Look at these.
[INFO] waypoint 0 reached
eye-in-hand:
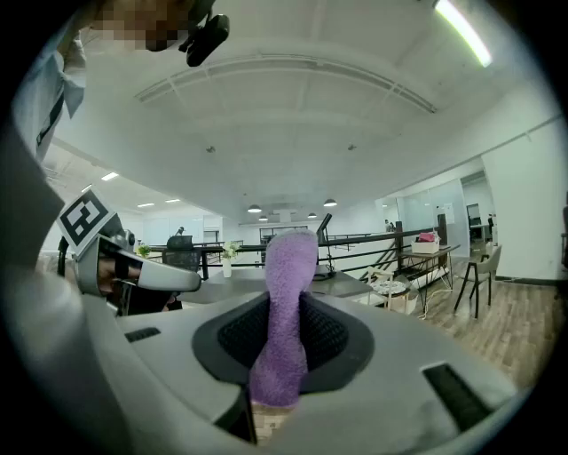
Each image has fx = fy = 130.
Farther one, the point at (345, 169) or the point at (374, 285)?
point at (345, 169)
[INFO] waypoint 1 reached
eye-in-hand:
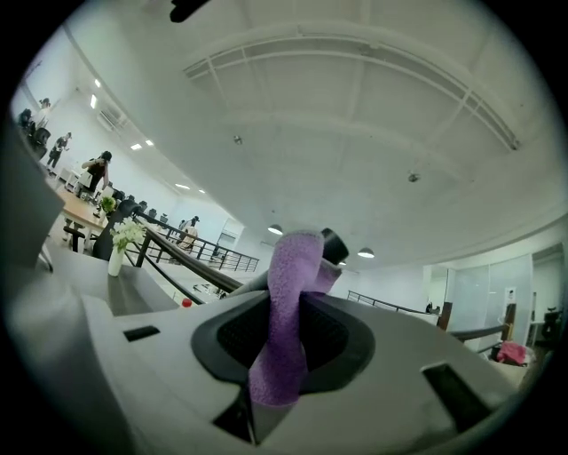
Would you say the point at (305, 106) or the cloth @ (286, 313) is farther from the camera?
point at (305, 106)
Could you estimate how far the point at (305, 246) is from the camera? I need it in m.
0.1
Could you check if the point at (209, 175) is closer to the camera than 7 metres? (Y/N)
Y
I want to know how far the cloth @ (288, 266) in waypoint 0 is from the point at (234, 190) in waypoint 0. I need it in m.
5.3
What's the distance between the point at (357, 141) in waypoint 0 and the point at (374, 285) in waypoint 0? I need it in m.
3.4
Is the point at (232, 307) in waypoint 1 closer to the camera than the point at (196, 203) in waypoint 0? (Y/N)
Y
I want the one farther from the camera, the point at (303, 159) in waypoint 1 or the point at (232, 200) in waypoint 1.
point at (232, 200) in waypoint 1
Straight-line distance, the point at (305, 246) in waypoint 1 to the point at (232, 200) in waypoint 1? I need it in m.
4.4
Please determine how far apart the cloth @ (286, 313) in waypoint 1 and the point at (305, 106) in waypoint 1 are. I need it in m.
2.6
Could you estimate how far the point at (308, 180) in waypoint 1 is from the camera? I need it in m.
3.2
